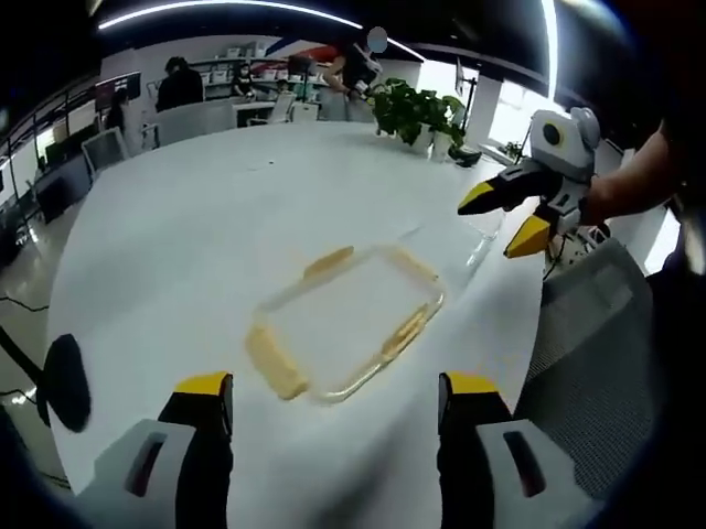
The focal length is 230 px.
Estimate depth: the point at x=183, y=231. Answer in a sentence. In this image, the depth of the point at x=183, y=231 is roughly 0.260 m.
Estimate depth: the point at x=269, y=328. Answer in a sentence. In this image, the depth of the point at x=269, y=328 is roughly 0.183 m.
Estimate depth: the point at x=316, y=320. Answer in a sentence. In this image, the depth of the point at x=316, y=320 is roughly 0.198 m.
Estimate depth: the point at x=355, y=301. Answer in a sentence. In this image, the depth of the point at x=355, y=301 is roughly 0.221 m.
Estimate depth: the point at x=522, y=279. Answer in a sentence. In this image, the depth of the point at x=522, y=279 is roughly 0.298 m.
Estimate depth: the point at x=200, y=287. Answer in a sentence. In this image, the depth of the point at x=200, y=287 is roughly 0.201 m.
